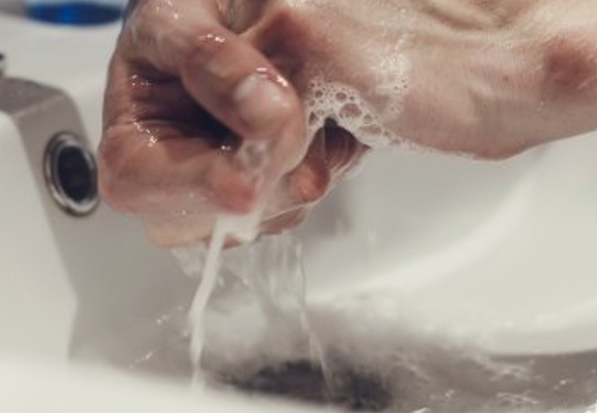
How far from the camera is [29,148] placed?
18.3 inches

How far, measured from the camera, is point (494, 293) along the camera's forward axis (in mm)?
538

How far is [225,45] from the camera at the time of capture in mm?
371

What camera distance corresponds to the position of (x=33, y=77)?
1.67 ft

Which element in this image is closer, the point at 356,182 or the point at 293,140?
the point at 293,140

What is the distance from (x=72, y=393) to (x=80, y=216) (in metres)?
0.27

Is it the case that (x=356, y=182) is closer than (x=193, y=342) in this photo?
No

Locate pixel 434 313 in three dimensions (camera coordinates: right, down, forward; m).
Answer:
(0.06, 0.04, 0.52)

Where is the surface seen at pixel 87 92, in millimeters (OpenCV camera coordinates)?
(-89, -48, 505)

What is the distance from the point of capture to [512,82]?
0.38 m

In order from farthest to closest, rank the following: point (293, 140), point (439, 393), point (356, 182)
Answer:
point (356, 182), point (439, 393), point (293, 140)

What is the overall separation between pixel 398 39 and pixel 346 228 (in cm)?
19

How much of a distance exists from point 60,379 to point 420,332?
0.96 ft

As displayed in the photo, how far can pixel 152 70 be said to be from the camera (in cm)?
41

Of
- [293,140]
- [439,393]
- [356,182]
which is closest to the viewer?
[293,140]

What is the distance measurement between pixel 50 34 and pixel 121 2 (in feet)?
0.17

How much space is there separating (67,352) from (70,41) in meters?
0.18

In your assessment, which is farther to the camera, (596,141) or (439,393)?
(596,141)

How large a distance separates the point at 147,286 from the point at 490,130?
18cm

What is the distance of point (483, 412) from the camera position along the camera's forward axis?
434 millimetres

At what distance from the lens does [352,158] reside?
425 mm

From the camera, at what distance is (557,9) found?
0.38 metres

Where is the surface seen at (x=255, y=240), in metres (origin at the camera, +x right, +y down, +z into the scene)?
(-0.02, 0.01, 0.47)
